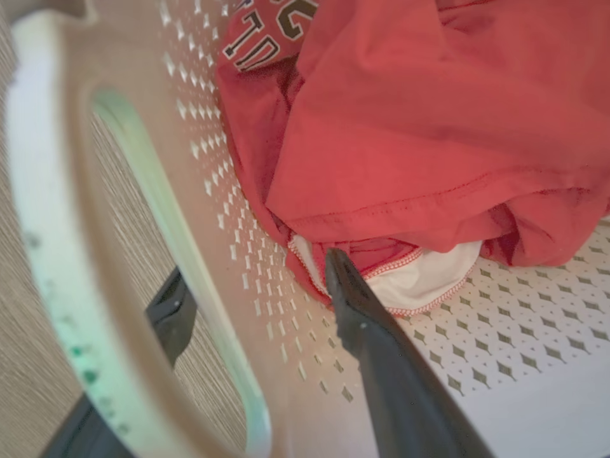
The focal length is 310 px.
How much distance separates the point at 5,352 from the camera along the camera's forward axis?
0.224 m

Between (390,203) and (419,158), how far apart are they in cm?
2.0

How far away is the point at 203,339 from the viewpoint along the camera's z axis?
0.244 m

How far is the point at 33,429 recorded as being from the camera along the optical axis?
255mm

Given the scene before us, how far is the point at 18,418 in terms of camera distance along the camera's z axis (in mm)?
249

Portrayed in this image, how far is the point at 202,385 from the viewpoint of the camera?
261 mm

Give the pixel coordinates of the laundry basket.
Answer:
[224,210]

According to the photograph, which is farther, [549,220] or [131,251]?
[131,251]

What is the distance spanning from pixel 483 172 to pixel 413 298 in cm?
7.9

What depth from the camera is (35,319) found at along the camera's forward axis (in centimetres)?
21.9

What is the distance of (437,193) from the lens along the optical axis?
0.433 ft

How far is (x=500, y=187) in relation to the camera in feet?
0.443

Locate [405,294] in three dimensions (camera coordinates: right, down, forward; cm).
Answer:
(5.4, 3.6, 17.8)

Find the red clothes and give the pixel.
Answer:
(440, 126)

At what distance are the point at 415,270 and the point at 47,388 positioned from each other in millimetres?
308

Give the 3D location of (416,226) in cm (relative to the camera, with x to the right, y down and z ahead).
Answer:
(4.7, -0.1, 13.9)

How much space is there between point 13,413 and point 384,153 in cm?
37.0
